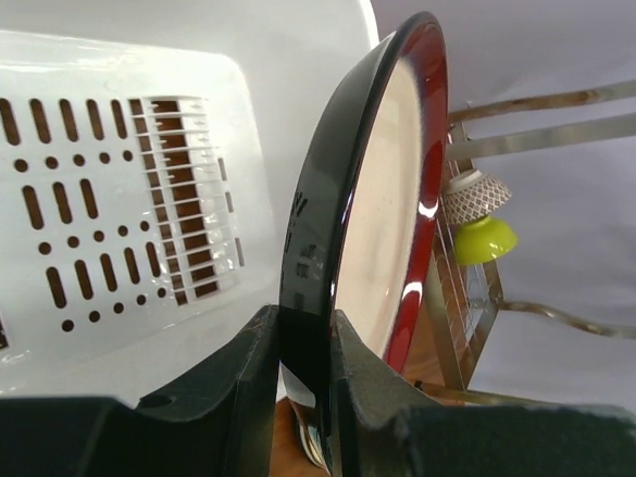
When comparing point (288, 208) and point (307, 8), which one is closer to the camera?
point (307, 8)

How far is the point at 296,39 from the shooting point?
0.37 m

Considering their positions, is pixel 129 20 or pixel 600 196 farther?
pixel 600 196

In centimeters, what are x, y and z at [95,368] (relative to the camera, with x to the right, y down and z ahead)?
(-16.5, 9.7, 31.5)

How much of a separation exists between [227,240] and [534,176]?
680mm

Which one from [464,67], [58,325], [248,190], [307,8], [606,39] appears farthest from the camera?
[464,67]

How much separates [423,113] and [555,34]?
15.62 inches

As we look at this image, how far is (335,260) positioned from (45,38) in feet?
1.00

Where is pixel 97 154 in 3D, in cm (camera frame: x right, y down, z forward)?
(-16.7, -6.3, 32.3)

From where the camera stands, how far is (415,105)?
9.08 inches

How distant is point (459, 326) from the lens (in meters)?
0.76

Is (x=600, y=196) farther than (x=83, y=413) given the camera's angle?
Yes

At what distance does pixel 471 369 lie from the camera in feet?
2.22

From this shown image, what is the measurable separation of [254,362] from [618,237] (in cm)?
83.9

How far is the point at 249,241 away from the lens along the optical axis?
423mm

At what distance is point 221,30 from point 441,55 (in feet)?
0.77

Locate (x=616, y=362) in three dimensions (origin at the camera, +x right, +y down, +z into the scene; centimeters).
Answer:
(52.1, 21.6, 71.6)

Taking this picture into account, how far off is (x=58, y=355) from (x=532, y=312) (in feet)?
2.59

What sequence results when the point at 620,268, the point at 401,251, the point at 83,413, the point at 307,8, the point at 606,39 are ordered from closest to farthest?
the point at 83,413 < the point at 401,251 < the point at 307,8 < the point at 606,39 < the point at 620,268

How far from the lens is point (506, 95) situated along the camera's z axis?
664mm

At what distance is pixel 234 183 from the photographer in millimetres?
410

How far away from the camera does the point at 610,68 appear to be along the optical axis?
1.845 ft

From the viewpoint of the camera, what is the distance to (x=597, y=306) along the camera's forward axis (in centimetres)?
74.3
